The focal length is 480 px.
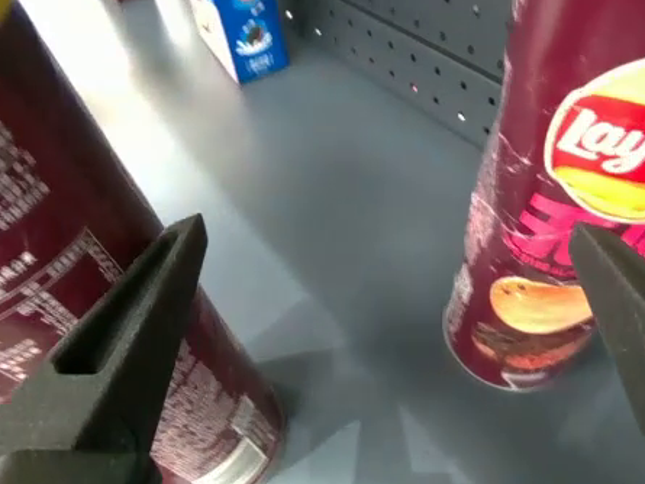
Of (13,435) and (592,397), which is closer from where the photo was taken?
(13,435)

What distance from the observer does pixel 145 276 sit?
10.2 centimetres

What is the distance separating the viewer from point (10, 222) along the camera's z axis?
85 mm

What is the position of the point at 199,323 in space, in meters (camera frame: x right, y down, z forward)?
(-0.038, 0.026, 0.151)

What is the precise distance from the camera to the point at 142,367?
8.8 centimetres

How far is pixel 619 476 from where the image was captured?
0.201 metres

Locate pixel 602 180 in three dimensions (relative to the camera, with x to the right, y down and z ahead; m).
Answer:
(0.070, -0.015, 0.114)

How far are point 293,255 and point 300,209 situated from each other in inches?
1.68

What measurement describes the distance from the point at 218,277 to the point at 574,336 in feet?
0.726

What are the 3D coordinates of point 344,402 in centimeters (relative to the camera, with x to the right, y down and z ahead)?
(1.2, 8.6, 25.2)

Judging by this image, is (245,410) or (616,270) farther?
(245,410)

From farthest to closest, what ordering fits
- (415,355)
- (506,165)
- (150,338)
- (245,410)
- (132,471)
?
(415,355)
(245,410)
(506,165)
(150,338)
(132,471)

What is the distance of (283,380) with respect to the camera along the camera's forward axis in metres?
0.266

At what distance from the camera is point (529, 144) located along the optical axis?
4.82 inches

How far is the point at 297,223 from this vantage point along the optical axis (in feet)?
1.121

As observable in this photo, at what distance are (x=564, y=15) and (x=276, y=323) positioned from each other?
0.761ft

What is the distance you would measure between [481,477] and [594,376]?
0.079 m

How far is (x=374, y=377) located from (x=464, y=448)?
59 mm

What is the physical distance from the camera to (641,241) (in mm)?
128

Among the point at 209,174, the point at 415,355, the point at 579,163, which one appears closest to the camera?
the point at 579,163

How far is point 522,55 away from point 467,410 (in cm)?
18.0

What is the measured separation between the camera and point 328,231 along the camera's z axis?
33.3cm

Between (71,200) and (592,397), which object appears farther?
(592,397)
